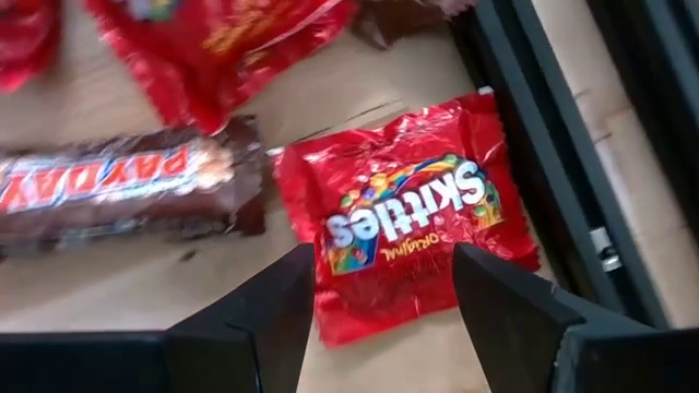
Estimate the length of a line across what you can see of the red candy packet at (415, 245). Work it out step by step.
Actual span ≈ 6.8 cm
Edges: (382, 128), (434, 310)
Span in pixels = √((434 − 382)² + (310 − 128)²) = 189 px
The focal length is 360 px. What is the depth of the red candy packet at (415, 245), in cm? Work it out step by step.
Distance from the camera = focal length × actual span ÷ span in pixels = 360 × 6.8 ÷ 189 = 13.0 cm
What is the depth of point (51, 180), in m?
0.112
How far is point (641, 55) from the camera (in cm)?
12.4
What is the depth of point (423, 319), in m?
0.129
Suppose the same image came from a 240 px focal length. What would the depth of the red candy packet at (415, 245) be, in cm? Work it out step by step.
Distance from the camera = focal length × actual span ÷ span in pixels = 240 × 6.8 ÷ 189 = 8.6 cm
